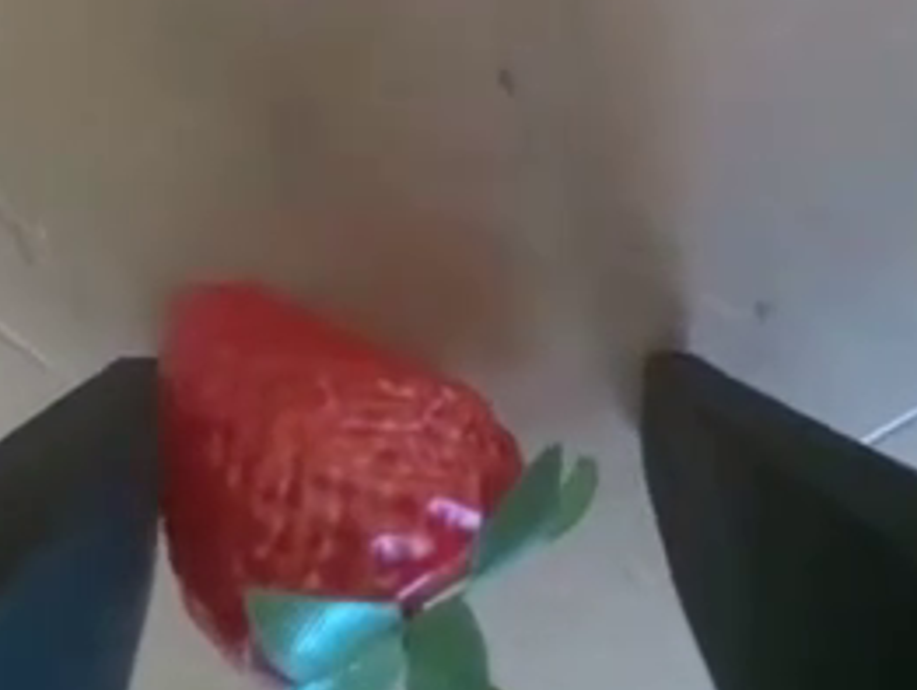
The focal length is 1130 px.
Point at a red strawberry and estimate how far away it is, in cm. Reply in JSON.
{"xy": [337, 453], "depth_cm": 9.4}
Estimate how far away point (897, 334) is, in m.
0.10
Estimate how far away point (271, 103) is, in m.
0.10
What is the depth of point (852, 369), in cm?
10.3
